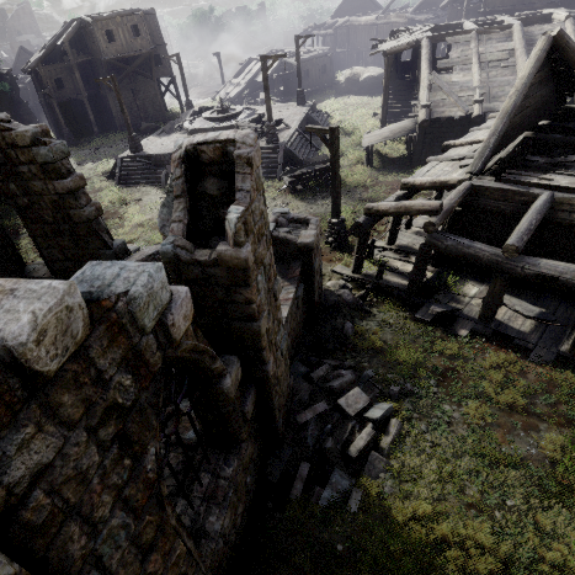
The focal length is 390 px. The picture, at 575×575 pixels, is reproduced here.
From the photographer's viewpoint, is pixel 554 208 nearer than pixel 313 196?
Yes

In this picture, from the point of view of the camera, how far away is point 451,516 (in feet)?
22.5

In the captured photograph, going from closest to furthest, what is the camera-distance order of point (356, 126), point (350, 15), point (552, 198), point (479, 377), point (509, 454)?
point (509, 454) → point (479, 377) → point (552, 198) → point (356, 126) → point (350, 15)

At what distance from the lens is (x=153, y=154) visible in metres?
26.9

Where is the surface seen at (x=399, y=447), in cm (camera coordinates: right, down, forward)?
(238, 345, 843)

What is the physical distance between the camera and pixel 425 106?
22.2m

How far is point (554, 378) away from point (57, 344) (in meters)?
11.2

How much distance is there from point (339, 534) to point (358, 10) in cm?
6430

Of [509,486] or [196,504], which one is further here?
[509,486]

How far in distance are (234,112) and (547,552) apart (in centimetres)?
2963

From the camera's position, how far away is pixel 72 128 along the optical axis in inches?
1643

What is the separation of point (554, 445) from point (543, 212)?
6186 mm

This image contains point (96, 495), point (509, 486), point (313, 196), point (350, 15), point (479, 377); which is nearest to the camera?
point (96, 495)

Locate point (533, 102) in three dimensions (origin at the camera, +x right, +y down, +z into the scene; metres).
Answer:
(8.82, -6.60, 15.36)

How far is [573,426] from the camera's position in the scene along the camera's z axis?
28.8ft

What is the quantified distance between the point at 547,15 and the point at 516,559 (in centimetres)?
2957

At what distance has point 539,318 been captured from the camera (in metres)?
11.8

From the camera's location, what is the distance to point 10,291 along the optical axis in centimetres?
257

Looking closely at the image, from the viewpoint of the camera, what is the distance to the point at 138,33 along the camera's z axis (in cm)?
3693

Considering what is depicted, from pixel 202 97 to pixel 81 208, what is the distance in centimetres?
5274

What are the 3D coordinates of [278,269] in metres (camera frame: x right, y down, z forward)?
(-0.27, -0.48, 11.00)

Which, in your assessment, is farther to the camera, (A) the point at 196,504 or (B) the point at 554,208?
(B) the point at 554,208

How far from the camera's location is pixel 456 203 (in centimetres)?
1239
